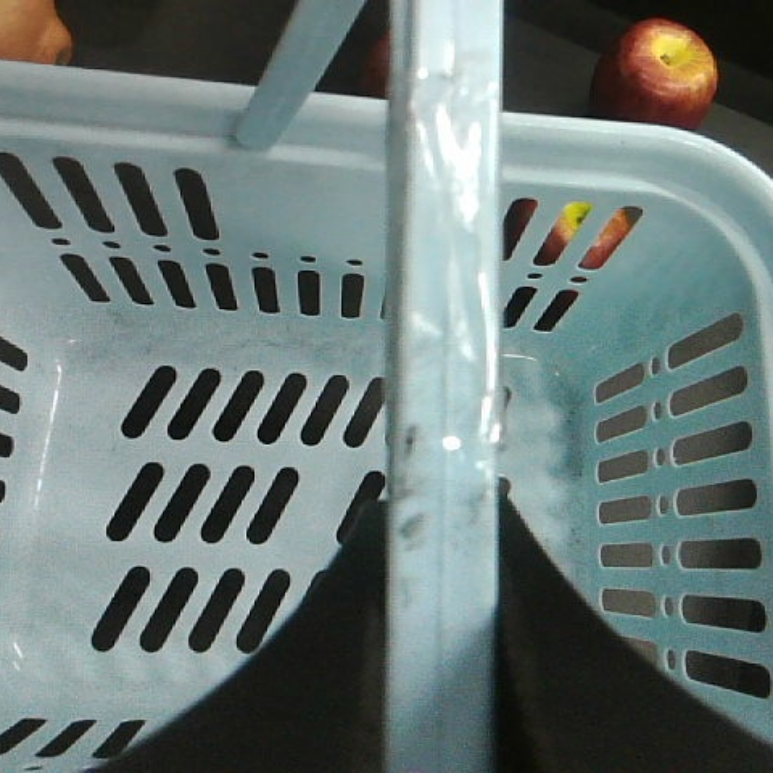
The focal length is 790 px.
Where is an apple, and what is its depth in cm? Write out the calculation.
Position in the image: (654, 76)
Opposite edges: (598, 63), (717, 79)
Size in pixels = sqrt((717 - 598)^2 + (79 - 63)^2) = 120 px
Physical size: about 7.5 cm
Distance from the camera = focal length * physical size / size in pixels = 790 * 7.5 / 120 = 49.4 cm
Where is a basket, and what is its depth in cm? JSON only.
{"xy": [163, 305], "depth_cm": 33.0}
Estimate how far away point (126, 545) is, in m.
0.314
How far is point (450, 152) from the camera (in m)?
0.097
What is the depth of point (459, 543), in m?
0.084
